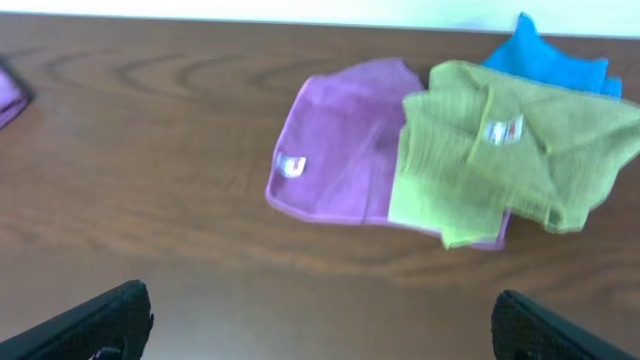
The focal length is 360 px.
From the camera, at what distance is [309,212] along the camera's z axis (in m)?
0.394

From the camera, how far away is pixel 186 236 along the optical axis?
406 mm

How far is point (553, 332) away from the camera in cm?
7.0

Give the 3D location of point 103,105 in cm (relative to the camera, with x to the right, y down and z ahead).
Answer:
(-29.5, -10.1, 48.1)

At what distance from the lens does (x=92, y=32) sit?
532mm

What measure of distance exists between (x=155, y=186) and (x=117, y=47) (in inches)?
9.42

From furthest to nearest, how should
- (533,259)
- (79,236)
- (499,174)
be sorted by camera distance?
(79,236)
(533,259)
(499,174)

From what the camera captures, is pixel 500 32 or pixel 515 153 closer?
pixel 515 153

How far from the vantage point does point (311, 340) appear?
1.174 feet

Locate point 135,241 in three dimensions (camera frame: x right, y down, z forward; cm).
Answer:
(-21.4, 7.1, 40.8)

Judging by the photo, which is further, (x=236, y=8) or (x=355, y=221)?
(x=236, y=8)

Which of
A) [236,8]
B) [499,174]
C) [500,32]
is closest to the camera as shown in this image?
[499,174]

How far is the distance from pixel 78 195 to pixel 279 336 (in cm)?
30.2

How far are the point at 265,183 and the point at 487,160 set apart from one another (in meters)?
0.242

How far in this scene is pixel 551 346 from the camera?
0.068 metres

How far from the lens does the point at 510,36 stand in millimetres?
479

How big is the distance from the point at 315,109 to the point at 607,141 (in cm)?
30.7

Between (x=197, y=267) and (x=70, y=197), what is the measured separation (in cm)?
19.2

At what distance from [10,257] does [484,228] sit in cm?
53.4

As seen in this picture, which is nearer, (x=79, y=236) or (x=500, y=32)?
(x=79, y=236)

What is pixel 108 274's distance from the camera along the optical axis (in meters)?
0.395

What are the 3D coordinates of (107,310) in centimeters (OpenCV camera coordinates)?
(-4.8, 3.0, 7.9)

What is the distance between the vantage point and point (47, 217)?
1.395ft
